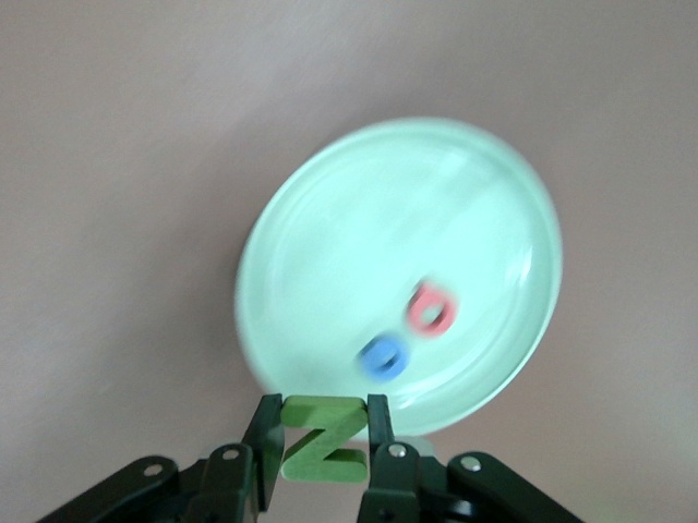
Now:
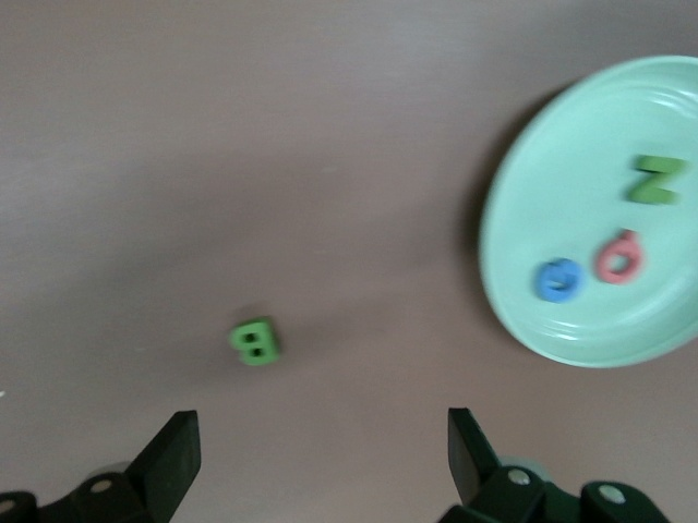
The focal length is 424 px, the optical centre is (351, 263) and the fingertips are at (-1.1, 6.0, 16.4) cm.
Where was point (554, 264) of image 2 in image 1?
[372, 346]
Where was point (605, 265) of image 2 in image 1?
[422, 319]
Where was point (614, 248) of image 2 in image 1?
[422, 302]
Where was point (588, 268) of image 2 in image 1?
[407, 330]
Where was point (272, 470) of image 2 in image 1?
out of view
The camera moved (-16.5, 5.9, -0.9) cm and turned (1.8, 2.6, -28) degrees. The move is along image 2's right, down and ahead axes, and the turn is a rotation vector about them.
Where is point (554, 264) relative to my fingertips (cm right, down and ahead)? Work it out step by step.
Same point in image 1: (372, 346)
Lens distortion: small
Corrected for the turn = (372, 346) rotated by (-1.8, -2.6, 28) degrees = (309, 355)
Parallax in x = 309 - 554 = -245 px
Pixels from centre = 309 - 351 = -42 px
Depth = (focal length × move right - pixels from centre × move ahead) / parallax = (424 × (-16.5) - (-42) × (-0.9)) / (-245) = (-6996 - 37.8) / (-245) = -7033.8 / (-245) = 28.7 cm
Right of the camera ≈ 13.9 cm
Down from the camera ≈ 0.1 cm
Offset = (right, down, depth) - fingertips = (13.9, 0.1, 28.7) - (-1.1, 6.0, 16.4) = (15.0, -5.9, 12.3) cm
Between the fingers? no
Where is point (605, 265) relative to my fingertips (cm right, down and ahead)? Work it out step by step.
Same point in image 1: (422, 319)
Lens distortion: small
Corrected for the turn = (422, 319) rotated by (-1.8, -2.6, 28) degrees = (366, 354)
Parallax in x = 366 - 605 = -239 px
Pixels from centre = 366 - 351 = 15 px
Depth = (focal length × move right - pixels from centre × move ahead) / parallax = (424 × (-16.5) - 15 × (-0.9)) / (-239) = (-6996 - (-13.5)) / (-239) = -6982.5 / (-239) = 29.2 cm
Right of the camera ≈ 17.7 cm
Down from the camera ≈ 0.1 cm
Offset = (right, down, depth) - fingertips = (17.7, 0.1, 29.2) - (-1.1, 6.0, 16.4) = (18.8, -5.9, 12.8) cm
Between the fingers? no
